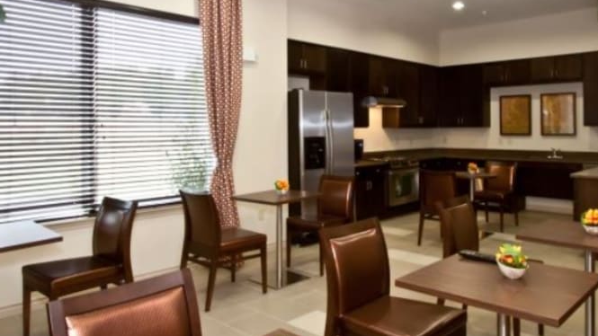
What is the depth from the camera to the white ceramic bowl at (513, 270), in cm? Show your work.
Edge pixels: (497, 265), (526, 269)
Real span parallel to the image plane ≈ 13.3 cm
Apparent span = √((526 - 497)² + (269 - 265)²) = 29 px
Focal length ≈ 480 px
Distance from the camera = focal length · real span / apparent span = 480 · 13.3 / 29 = 220.1 cm
